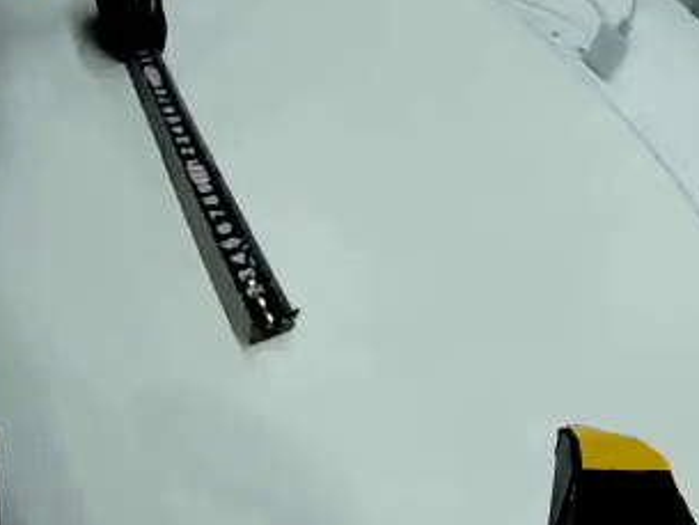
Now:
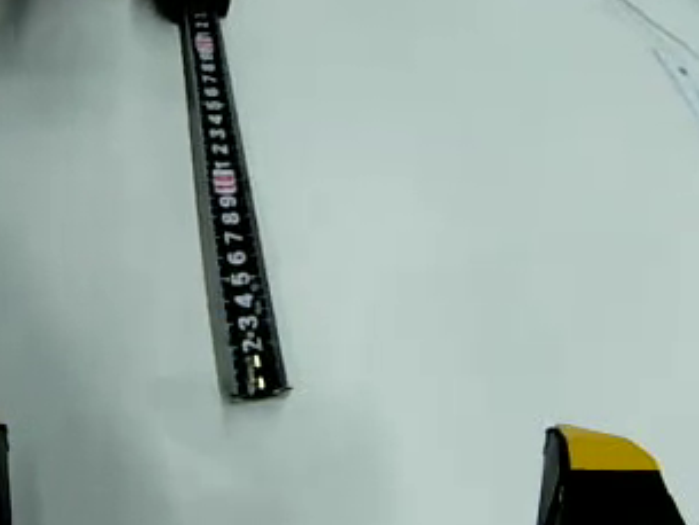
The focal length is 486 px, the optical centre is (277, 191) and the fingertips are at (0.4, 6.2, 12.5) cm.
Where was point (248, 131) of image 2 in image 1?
[209, 137]
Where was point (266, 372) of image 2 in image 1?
[272, 308]
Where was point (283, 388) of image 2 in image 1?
[288, 315]
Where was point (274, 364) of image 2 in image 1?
[277, 299]
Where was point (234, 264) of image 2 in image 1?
[224, 233]
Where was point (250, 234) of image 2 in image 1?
[230, 208]
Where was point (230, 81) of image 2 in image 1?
[182, 99]
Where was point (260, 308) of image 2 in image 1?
[254, 261]
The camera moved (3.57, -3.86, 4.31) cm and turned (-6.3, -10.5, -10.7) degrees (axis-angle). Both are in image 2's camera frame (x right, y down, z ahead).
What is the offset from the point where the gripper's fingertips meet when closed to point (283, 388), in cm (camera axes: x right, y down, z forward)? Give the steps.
Same point in image 1: (288, 315)
Lens distortion: small
With the camera's turn undone = (288, 315) rotated by (6.3, 10.5, 10.7) degrees = (358, 269)
Disparity in y = 269 - 388 = -119 px
Pixels from centre = 269 - 191 = 78 px
Depth = (focal length × move down - pixels from centre × move ahead) / disparity = (486 × (-3.86) - 78 × 4.31) / (-119) = (-1875.96 - 336.18) / (-119) = -2212.14 / (-119) = 18.6 cm
Right of the camera ≈ 0.2 cm
Down from the camera ≈ 8.0 cm
From the fingertips = (right, down, depth) - fingertips = (0.2, 8.0, 18.6) - (0.4, 6.2, 12.5) = (-0.2, 1.8, 6.1) cm
Is that point where the fingertips would close? no
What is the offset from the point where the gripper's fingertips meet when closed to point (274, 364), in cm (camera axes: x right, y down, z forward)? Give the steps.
Same point in image 1: (277, 299)
Lens distortion: small
With the camera's turn undone = (277, 299) rotated by (6.3, 10.5, 10.7) degrees = (351, 252)
Disparity in y = 252 - 364 = -112 px
Pixels from centre = 252 - 191 = 61 px
Depth = (focal length × move down - pixels from centre × move ahead) / disparity = (486 × (-3.86) - 61 × 4.31) / (-112) = (-1875.96 - 262.91) / (-112) = -2138.87 / (-112) = 19.1 cm
Right of the camera ≈ -0.1 cm
Down from the camera ≈ 7.1 cm
From the fingertips = (right, down, depth) - fingertips = (-0.1, 7.1, 19.1) - (0.4, 6.2, 12.5) = (-0.5, 0.9, 6.6) cm
Is that point where the fingertips would close? no
